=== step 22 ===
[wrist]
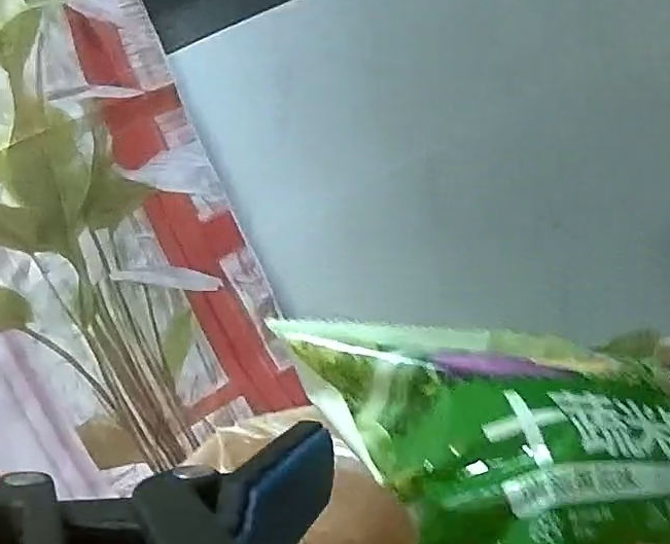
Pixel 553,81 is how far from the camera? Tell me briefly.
Looks like 1.221 m.
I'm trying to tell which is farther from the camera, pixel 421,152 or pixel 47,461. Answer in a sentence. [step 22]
Pixel 421,152 sits farther back.
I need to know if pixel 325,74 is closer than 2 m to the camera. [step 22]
yes
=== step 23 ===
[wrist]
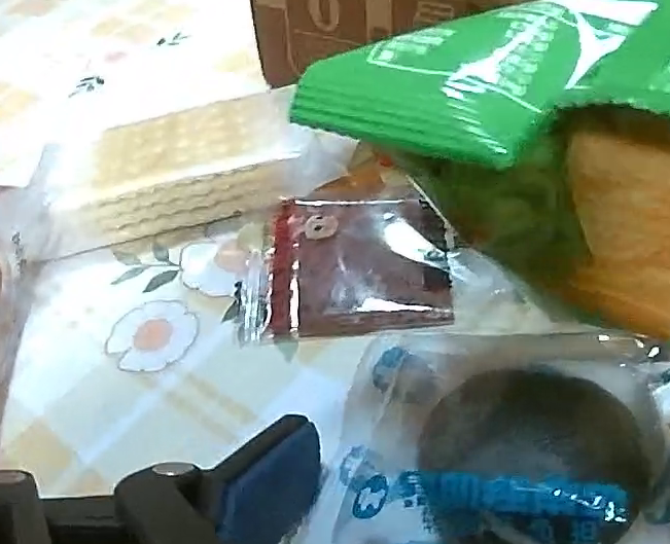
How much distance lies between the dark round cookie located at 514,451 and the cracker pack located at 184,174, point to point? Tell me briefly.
0.136 m
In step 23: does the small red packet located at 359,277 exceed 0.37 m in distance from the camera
no
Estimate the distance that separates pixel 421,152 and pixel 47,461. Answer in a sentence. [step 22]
It's about 0.753 m.
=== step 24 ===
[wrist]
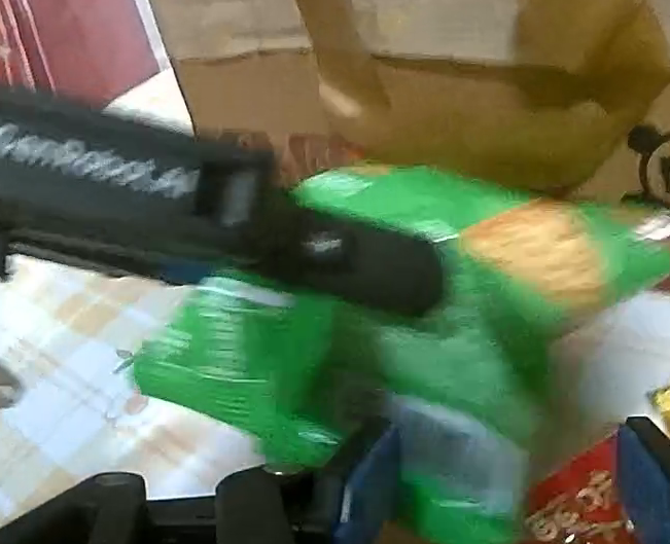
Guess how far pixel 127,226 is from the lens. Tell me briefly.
Close to 0.120 m.
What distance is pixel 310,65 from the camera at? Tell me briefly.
Approximately 0.283 m.
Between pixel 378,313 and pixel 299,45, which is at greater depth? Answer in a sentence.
Pixel 299,45 sits farther back.
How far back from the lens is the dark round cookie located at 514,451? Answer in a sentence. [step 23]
It's 0.130 m away.
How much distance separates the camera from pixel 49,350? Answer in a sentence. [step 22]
Its depth is about 0.680 m.
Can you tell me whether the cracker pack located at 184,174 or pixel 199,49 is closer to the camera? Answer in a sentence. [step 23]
The cracker pack located at 184,174 is closer.
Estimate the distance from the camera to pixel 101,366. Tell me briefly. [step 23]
0.196 m.
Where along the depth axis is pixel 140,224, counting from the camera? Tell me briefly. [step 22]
0.775 m or so.
